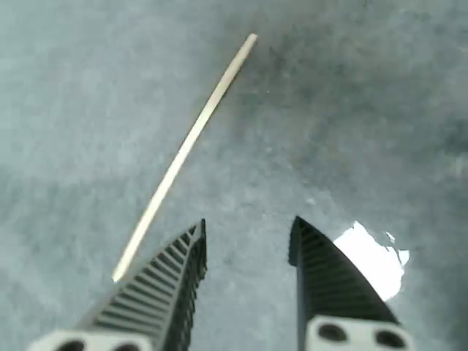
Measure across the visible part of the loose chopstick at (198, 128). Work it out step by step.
Real size: about 20.4 cm
Edges: (113, 280), (252, 33)
Size in pixels = sqrt((252 - 113)^2 + (280 - 33)^2) = 283 px
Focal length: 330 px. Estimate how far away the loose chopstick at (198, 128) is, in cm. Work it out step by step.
Distance from the camera = focal length * real size / size in pixels = 330 * 20.4 / 283 = 23.8 cm
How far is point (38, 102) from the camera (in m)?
0.25
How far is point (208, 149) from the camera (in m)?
0.21
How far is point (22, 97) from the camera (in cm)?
25.7
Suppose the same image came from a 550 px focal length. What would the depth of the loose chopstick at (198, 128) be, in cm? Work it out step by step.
Distance from the camera = focal length * real size / size in pixels = 550 * 20.4 / 283 = 39.6 cm
